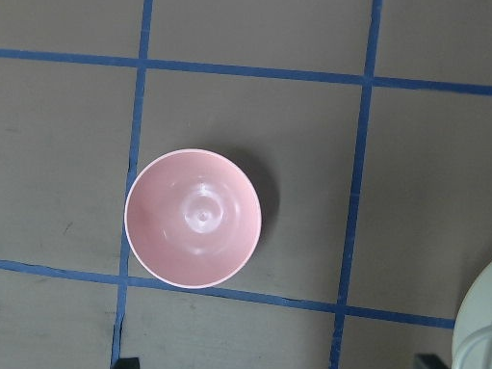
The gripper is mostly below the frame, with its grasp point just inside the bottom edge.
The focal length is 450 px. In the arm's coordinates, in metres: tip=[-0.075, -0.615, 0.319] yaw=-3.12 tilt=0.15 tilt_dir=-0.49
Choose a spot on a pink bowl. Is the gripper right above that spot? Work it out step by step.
Pink bowl: at (192, 207)
Spot straight below the gripper: (288, 250)
Gap right in the picture ≈ -0.102 m
Gap up in the picture ≈ 0.046 m
Picture right, in the arm's axes = (cos(yaw), sin(yaw)) = (cos(-3.12), sin(-3.12)) = (-1.000, -0.022)
Picture up, in the arm's axes = (-sin(yaw), cos(yaw)) = (0.022, -1.000)
Move = gap right × picture right + gap up × picture up = -0.102 × (-1.000, -0.022) + 0.046 × (0.022, -1.000) = (0.103, -0.044) m
New position = tip + move = (-0.075, -0.615) + (0.103, -0.044) = (0.028, -0.659) m
Length of the move = √(0.103² + (-0.044)²) = 0.112 m
Lined up (within 0.02 m)? 0.112 ≥ 0.02, so no
